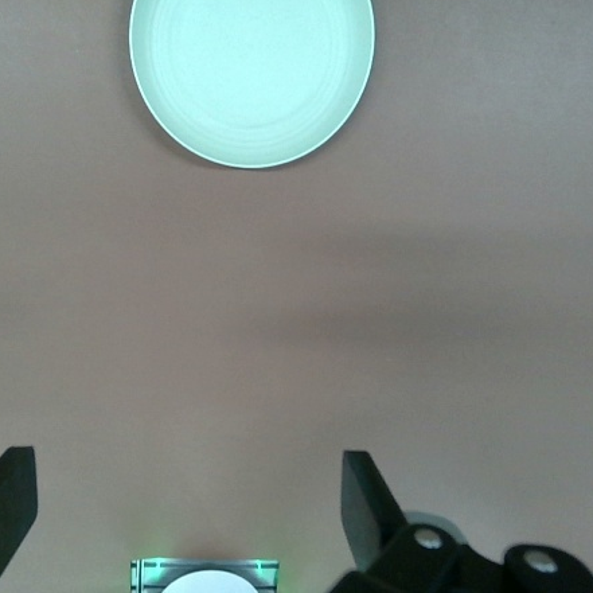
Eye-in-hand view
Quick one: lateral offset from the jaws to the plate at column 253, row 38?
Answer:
right: 38 mm
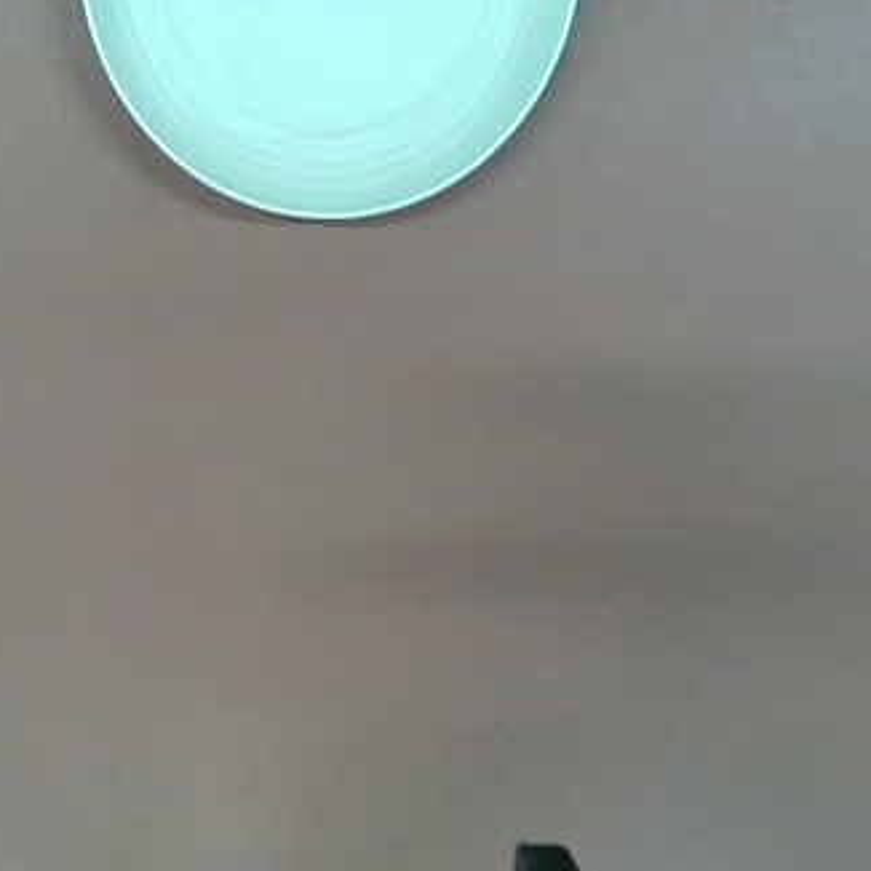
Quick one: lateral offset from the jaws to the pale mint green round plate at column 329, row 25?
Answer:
right: 34 mm
